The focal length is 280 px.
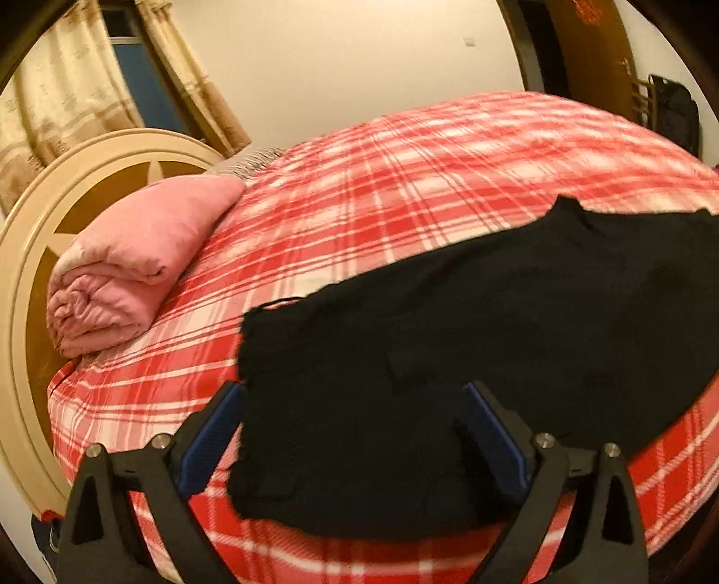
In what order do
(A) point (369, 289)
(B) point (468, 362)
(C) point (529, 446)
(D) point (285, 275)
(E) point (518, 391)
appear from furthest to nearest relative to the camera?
(D) point (285, 275) > (A) point (369, 289) > (B) point (468, 362) > (E) point (518, 391) > (C) point (529, 446)

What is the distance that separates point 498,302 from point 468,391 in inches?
3.21

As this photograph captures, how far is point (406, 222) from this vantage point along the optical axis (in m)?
0.278

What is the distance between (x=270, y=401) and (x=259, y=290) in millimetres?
155

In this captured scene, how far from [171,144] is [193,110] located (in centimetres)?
42.0

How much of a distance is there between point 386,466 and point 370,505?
0.021 meters

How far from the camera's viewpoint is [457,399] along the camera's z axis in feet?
0.409

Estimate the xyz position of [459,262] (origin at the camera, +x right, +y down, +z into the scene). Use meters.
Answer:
(0.077, -0.032, 0.182)

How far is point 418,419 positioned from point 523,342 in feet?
0.242

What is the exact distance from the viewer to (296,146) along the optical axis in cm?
105.9

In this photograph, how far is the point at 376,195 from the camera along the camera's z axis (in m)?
0.357

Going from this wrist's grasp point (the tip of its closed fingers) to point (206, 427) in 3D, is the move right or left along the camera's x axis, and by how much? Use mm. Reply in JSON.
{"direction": "left", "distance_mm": 47}

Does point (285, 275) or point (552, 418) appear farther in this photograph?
point (285, 275)

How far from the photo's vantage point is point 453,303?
6.41 inches

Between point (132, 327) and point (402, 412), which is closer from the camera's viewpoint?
point (402, 412)

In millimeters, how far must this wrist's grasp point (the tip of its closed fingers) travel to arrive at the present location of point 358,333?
43

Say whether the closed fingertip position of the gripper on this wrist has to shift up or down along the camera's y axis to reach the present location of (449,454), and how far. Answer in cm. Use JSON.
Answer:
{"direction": "down", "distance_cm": 3.2}

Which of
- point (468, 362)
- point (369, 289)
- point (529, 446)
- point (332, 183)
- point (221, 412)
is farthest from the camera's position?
point (332, 183)

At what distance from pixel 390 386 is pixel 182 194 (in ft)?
1.703

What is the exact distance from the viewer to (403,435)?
0.121 metres

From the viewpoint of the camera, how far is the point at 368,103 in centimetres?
144.1

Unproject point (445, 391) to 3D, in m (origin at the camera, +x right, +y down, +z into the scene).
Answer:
(0.048, 0.043, 0.130)

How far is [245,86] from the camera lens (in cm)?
121.6

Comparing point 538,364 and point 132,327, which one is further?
point 132,327

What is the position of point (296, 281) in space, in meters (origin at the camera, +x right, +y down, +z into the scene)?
(-0.053, -0.025, 0.266)

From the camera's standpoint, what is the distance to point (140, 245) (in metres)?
0.293

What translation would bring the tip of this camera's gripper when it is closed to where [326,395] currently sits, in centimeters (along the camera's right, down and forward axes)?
(-1.3, 1.5, 1.8)
